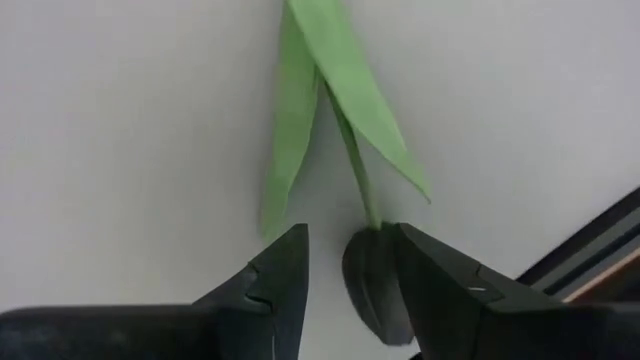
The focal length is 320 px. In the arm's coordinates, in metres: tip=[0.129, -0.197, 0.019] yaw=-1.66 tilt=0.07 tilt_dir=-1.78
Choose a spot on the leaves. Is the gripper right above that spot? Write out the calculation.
Leaves: at (296, 110)
Going straight down, the gripper lands at: (345, 210)
Offset right in the picture ≈ -0.019 m
Offset up in the picture ≈ 0.040 m
Picture right, in the arm's axes = (cos(yaw), sin(yaw)) = (cos(-1.66), sin(-1.66)) = (-0.089, -0.996)
Picture up, in the arm's axes = (-sin(yaw), cos(yaw)) = (0.996, -0.089)
Move = offset right × picture right + offset up × picture up = -0.019 × (-0.089, -0.996) + 0.040 × (0.996, -0.089) = (0.042, 0.015) m
New position = tip + move = (0.129, -0.197) + (0.042, 0.015) = (0.171, -0.182) m
Length of the move = √(0.042² + 0.015²) = 0.045 m
Lined up (within 0.02 m)? 0.045 ≥ 0.02, so no
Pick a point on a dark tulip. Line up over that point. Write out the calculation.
Dark tulip: at (375, 280)
Going straight down, the gripper lands at: (345, 210)
Offset right in the picture ≈ 0.009 m
Offset up in the picture ≈ -0.020 m
Picture right, in the arm's axes = (cos(yaw), sin(yaw)) = (cos(-1.66), sin(-1.66)) = (-0.089, -0.996)
Picture up, in the arm's axes = (-sin(yaw), cos(yaw)) = (0.996, -0.089)
Move = offset right × picture right + offset up × picture up = 0.009 × (-0.089, -0.996) + (-0.020) × (0.996, -0.089) = (-0.021, -0.007) m
New position = tip + move = (0.129, -0.197) + (-0.021, -0.007) = (0.108, -0.204) m
Length of the move = √((-0.021)² + (-0.007)²) = 0.022 m
Lined up before the move (within 0.02 m)? 0.022 ≥ 0.02, so no
